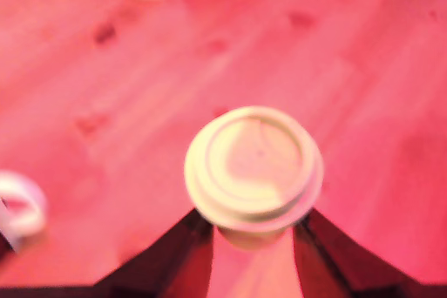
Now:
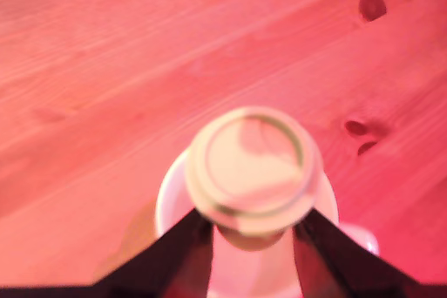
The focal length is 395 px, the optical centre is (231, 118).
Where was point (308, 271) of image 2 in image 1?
on the gripper
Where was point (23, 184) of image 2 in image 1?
out of view
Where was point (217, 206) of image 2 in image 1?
moved
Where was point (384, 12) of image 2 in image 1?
[114, 35]
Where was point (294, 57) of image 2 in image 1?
[35, 87]
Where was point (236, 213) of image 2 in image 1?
moved
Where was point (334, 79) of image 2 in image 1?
[67, 93]
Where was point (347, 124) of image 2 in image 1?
[75, 121]
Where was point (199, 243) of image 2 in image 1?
on the gripper
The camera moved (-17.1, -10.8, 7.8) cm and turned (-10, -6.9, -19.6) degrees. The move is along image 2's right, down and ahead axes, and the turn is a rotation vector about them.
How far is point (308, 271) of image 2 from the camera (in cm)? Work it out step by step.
Match in image 1: it moves with the camera, so can't triangulate
Estimated depth ≈ 10.6 cm
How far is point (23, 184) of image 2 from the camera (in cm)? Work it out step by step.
Match in image 1: out of view, so can't triangulate
Estimated depth ≈ 25.8 cm
